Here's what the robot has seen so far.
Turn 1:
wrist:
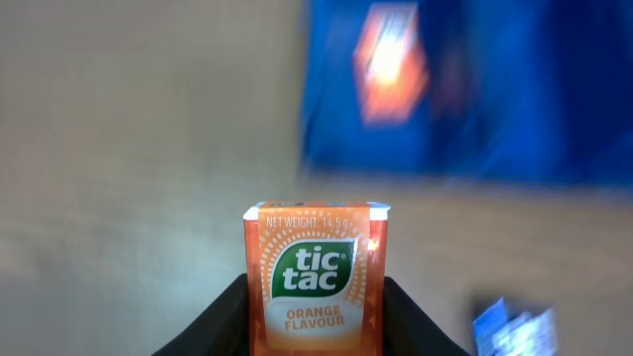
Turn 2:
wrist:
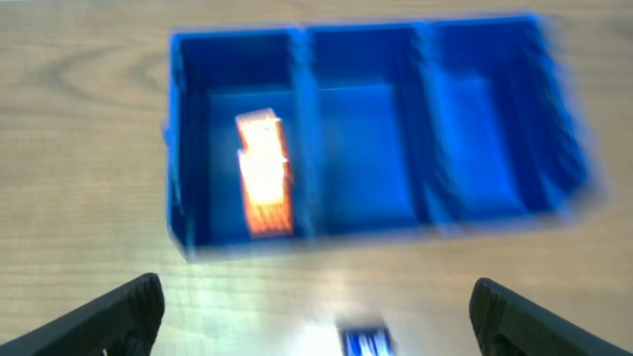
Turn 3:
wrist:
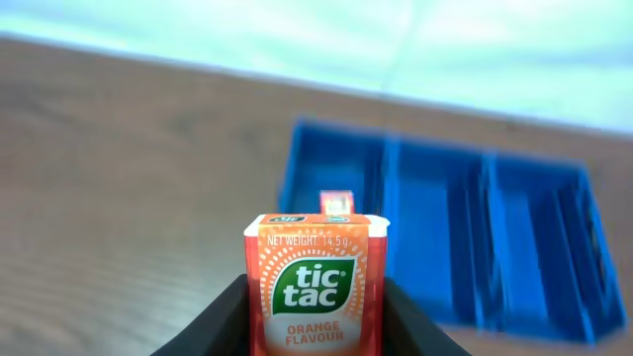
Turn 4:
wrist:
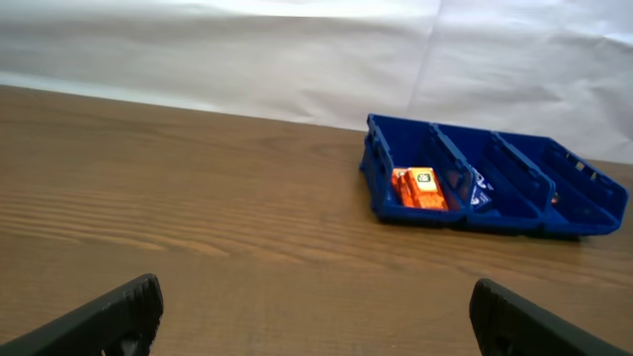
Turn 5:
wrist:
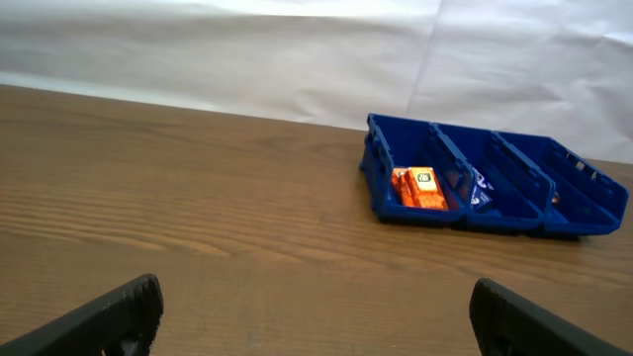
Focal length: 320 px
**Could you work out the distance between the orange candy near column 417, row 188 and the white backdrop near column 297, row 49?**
31.6 centimetres

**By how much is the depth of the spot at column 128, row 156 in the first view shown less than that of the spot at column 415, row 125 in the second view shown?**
5.6 centimetres

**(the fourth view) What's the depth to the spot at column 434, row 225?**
40.2 centimetres

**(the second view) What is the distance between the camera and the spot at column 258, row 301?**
26.5 centimetres

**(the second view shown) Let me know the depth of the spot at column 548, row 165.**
25.4 centimetres

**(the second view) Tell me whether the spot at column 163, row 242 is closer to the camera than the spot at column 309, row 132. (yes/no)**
no

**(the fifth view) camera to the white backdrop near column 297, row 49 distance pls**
54.5 centimetres

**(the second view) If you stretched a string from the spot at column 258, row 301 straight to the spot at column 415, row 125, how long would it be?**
19.9 centimetres

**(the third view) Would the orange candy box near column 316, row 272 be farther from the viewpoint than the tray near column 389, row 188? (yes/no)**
no

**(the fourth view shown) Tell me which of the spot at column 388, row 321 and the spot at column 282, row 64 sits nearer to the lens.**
the spot at column 388, row 321

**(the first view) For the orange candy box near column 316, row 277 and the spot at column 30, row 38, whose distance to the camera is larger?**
the spot at column 30, row 38

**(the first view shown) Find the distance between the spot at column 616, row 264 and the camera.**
22.2 centimetres

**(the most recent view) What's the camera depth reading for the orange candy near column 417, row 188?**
39.5 centimetres

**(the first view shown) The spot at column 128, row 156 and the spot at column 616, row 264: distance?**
34.7 centimetres

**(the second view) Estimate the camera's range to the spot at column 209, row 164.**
28.2 centimetres

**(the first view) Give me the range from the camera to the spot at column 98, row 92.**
22.8 centimetres

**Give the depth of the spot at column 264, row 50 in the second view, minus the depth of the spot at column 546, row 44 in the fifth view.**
-28.6 centimetres

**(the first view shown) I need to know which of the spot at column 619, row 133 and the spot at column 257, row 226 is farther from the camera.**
the spot at column 619, row 133

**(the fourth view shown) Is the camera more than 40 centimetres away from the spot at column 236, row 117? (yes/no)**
yes

